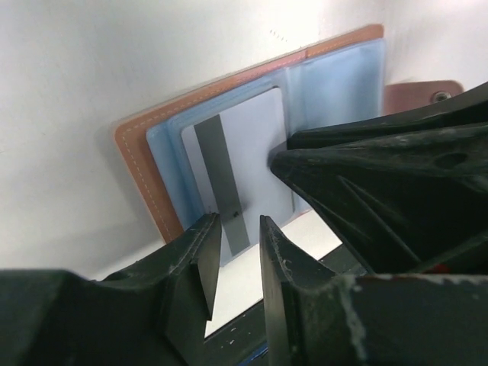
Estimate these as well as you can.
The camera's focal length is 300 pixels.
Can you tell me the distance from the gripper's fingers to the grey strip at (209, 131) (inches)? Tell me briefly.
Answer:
About 1.8 inches from the grey strip.
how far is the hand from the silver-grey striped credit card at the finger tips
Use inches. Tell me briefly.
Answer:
Approximately 1.4 inches.
